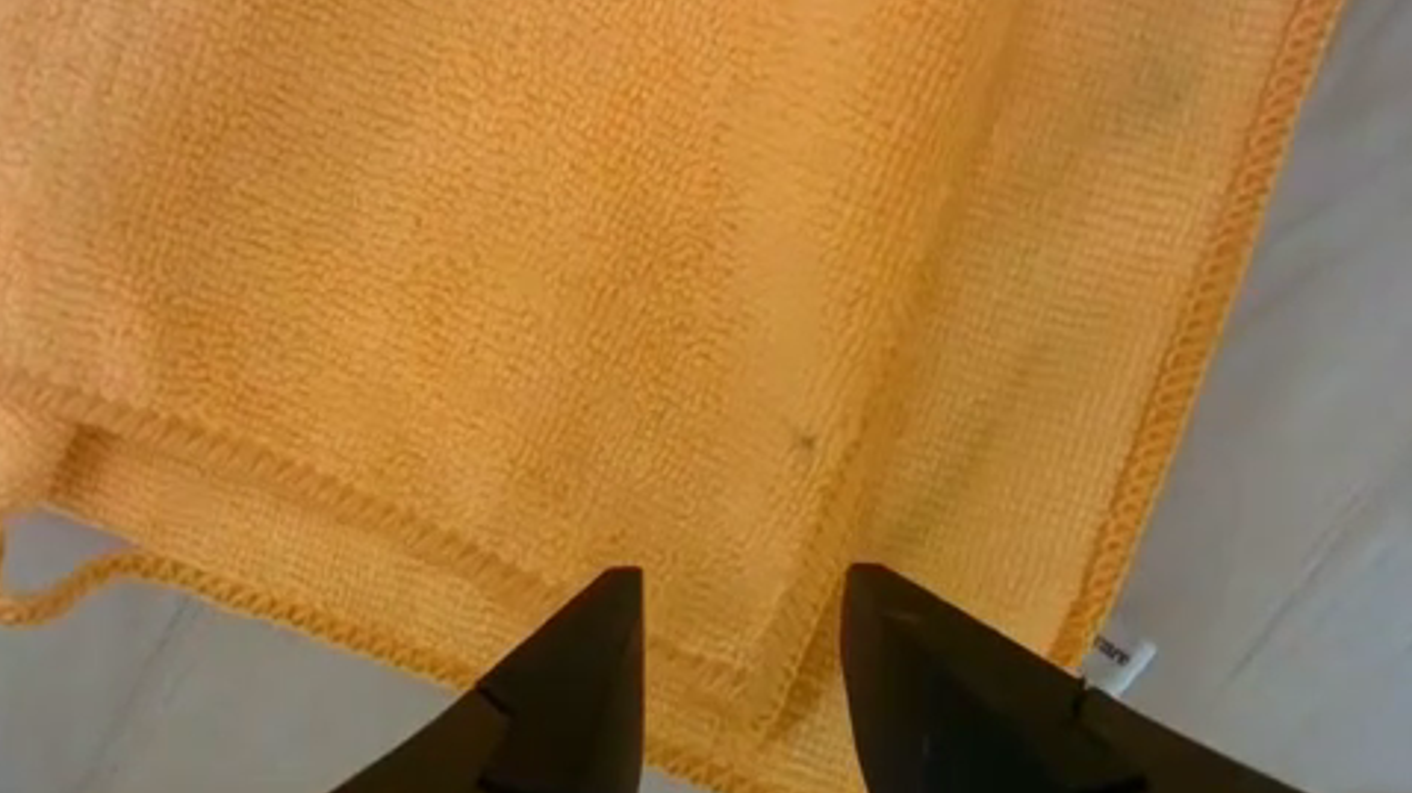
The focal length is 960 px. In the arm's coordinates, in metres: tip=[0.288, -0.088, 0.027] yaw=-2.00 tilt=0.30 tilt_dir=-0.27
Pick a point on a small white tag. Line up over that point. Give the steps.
Small white tag: at (1121, 652)
Going straight down, the gripper lands at: (729, 574)
Offset right in the picture ≈ 0.059 m
Offset up in the picture ≈ -0.013 m
Picture right, in the arm's axes = (cos(yaw), sin(yaw)) = (cos(-2.00), sin(-2.00)) = (-0.416, -0.909)
Picture up, in the arm's axes = (-sin(yaw), cos(yaw)) = (0.909, -0.416)
Move = offset right * picture right + offset up * picture up = 0.059 * (-0.416, -0.909) + (-0.013) * (0.909, -0.416) = (-0.036, -0.048) m
Goal = tip + move = (0.288, -0.088) + (-0.036, -0.048) = (0.252, -0.136) m
Distance to move = sqrt((-0.036)^2 + (-0.048)^2) = 0.060 m
Lined up already (within 0.02 m)? 0.060 >= 0.02, so no
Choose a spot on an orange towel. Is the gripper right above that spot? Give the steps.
Orange towel: at (458, 254)
Going straight down, the gripper lands at: (729, 574)
Offset right in the picture ≈ -0.040 m
Offset up in the picture ≈ 0.047 m
Picture right, in the arm's axes = (cos(yaw), sin(yaw)) = (cos(-2.00), sin(-2.00)) = (-0.416, -0.909)
Picture up, in the arm's axes = (-sin(yaw), cos(yaw)) = (0.909, -0.416)
Move = offset right * picture right + offset up * picture up = -0.040 * (-0.416, -0.909) + 0.047 * (0.909, -0.416) = (0.059, 0.017) m
Goal = tip + move = (0.288, -0.088) + (0.059, 0.017) = (0.347, -0.071) m
Distance to move = sqrt(0.059^2 + 0.017^2) = 0.061 m
Lined up (within 0.02 m)? 0.061 >= 0.02, so no
